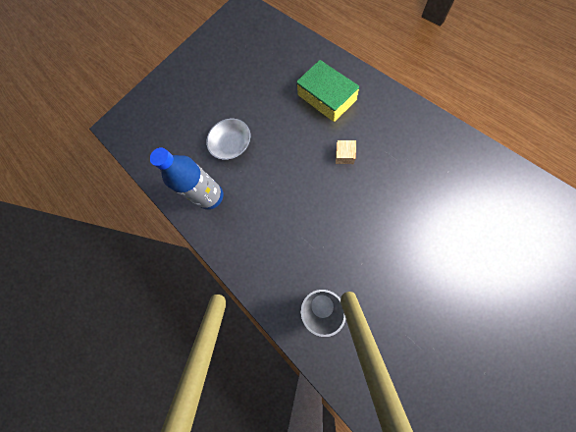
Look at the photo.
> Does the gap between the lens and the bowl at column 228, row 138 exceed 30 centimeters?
Yep.
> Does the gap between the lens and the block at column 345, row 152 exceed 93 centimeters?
Nope.
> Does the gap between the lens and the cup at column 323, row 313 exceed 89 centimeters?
Nope.
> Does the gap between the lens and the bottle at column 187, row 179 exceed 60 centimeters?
Nope.
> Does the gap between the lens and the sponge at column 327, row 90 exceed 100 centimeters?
Nope.
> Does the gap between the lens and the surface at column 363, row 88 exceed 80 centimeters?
Nope.
